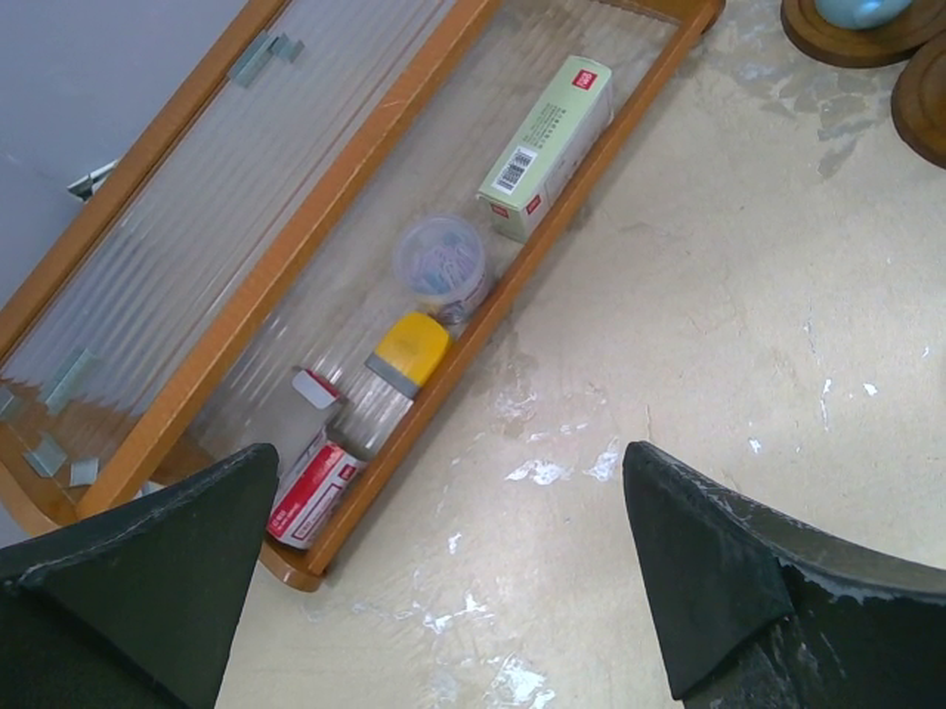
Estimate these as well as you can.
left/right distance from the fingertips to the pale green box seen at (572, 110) My estimate is 6.9 centimetres right.
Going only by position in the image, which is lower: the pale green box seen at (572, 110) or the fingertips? In the image, the fingertips appear lower than the pale green box seen at (572, 110).
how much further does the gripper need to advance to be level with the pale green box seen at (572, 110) 28.3 centimetres along the approach axis.
